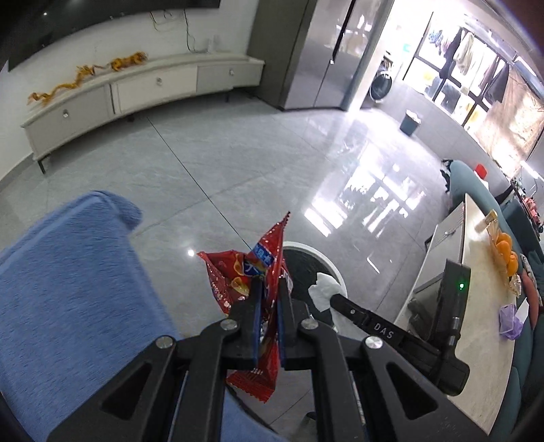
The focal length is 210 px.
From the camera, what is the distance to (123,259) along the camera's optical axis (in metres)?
0.187

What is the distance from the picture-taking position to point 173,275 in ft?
2.083

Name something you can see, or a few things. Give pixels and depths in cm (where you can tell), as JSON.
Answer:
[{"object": "blue rug", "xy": [74, 289]}, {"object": "red snack wrapper", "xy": [261, 261], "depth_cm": 12.0}]

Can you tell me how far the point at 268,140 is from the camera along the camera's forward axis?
3.993ft

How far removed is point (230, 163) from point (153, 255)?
0.595m

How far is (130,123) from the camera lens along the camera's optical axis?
106.8 cm

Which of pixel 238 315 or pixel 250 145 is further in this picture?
pixel 250 145

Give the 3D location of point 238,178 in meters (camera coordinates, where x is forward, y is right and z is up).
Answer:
(0.960, -0.148, 0.239)

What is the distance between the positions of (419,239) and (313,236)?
2.503ft

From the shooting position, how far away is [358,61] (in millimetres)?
1439

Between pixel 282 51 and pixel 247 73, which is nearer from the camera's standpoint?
pixel 282 51

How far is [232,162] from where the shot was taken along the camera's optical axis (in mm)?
1018

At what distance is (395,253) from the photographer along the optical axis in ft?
3.037

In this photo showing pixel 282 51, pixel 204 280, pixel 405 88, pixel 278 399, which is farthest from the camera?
pixel 405 88

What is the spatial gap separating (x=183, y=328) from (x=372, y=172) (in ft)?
4.754

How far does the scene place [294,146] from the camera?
4.095 feet

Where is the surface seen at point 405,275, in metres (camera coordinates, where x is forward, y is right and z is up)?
(0.856, 0.675, -0.231)

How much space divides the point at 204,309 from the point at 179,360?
0.598 metres
